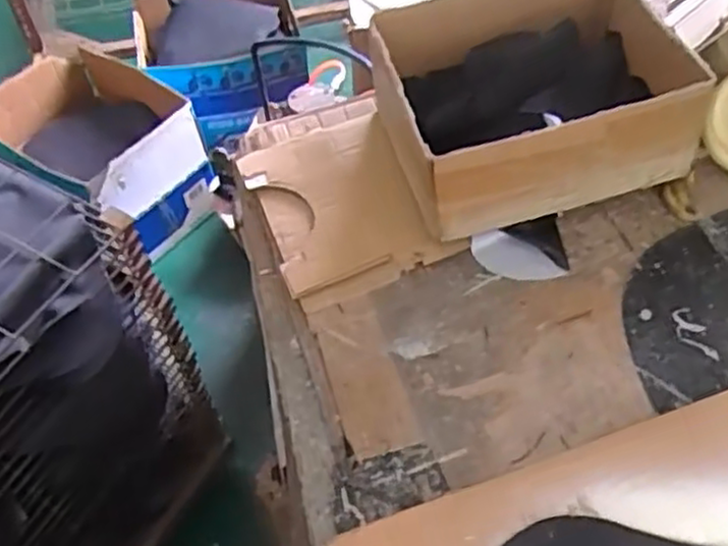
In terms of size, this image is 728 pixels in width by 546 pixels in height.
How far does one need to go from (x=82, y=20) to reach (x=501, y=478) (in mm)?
2284

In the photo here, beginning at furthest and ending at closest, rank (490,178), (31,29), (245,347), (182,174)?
(31,29)
(182,174)
(245,347)
(490,178)

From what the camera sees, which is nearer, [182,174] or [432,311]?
[432,311]

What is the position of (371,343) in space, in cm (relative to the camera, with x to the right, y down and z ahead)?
(0.9, 8.0, 82.1)

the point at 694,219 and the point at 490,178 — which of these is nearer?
the point at 490,178

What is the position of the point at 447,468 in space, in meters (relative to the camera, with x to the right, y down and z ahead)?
(0.085, 0.197, 0.733)

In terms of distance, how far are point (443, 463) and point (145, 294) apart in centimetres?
53.1

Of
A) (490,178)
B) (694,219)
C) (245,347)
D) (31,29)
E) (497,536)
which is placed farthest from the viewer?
(31,29)

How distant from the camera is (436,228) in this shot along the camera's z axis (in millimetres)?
849

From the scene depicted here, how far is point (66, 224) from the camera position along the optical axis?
3.150ft

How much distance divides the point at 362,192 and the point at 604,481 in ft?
1.40

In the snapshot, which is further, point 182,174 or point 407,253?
point 182,174

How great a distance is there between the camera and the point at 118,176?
5.562 feet

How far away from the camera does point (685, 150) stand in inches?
32.34

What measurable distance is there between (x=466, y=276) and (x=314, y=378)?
0.21 meters

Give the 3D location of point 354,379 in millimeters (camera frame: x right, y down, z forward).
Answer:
(-9, 115, 789)

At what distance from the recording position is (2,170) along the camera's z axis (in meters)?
1.06

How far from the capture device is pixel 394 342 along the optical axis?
81.7cm

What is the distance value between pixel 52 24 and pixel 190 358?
1826 mm

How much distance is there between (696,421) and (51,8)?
248.2 centimetres

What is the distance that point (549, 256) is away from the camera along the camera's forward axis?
0.85 metres

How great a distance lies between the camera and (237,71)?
1.99 m

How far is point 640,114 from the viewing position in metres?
0.76
